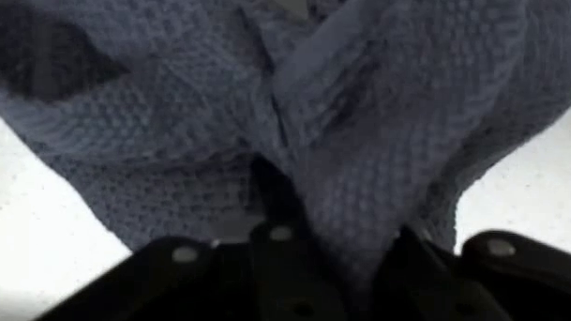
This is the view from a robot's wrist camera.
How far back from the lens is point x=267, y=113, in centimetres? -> 14.7cm
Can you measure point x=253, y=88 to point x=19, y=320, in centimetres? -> 40.0cm
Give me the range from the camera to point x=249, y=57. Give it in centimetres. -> 14.8cm
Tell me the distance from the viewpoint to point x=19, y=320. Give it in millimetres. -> 476mm
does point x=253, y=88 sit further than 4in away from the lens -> yes
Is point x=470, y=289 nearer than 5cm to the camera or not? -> no
